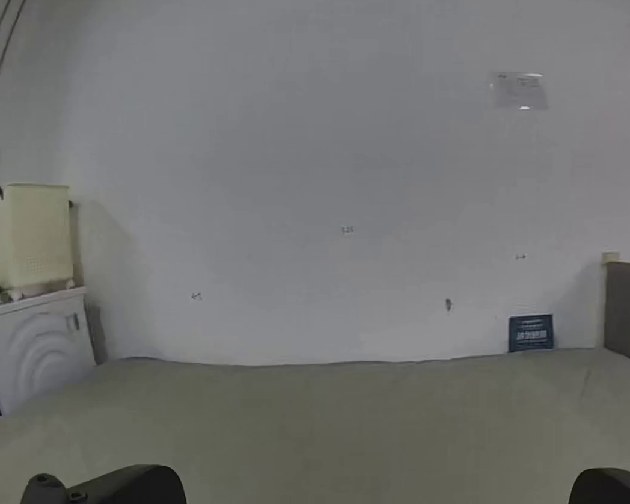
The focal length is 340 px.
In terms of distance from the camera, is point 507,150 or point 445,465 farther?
point 507,150

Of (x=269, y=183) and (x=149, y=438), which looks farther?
(x=269, y=183)

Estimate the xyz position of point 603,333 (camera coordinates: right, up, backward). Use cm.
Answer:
(103.8, -26.7, -90.7)

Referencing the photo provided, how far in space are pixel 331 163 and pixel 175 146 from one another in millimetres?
685

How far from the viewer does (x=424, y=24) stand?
113.1cm

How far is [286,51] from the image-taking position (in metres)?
1.255

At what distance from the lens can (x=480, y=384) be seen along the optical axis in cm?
78.7

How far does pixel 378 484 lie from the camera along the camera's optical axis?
1.497ft

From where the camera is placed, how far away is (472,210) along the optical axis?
109.6cm

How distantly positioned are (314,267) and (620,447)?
41.56 inches

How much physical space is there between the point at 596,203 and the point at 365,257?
35.69 inches

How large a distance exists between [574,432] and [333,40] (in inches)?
57.90

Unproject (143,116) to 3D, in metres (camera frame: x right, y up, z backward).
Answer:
(-0.809, 0.635, -1.419)

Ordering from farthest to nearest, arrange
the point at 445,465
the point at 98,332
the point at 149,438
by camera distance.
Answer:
the point at 98,332, the point at 149,438, the point at 445,465

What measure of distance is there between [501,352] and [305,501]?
3.073 feet

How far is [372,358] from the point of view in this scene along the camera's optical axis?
1177 mm

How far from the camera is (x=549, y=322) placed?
3.324 ft

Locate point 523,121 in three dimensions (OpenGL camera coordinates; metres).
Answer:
(0.733, 0.513, -1.046)

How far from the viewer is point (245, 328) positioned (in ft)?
4.253

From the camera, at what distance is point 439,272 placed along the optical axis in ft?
3.682

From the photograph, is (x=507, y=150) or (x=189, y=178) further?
(x=189, y=178)

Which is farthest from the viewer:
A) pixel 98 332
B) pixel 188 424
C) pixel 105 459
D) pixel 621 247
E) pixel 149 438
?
pixel 98 332

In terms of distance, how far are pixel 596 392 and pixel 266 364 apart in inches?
44.07
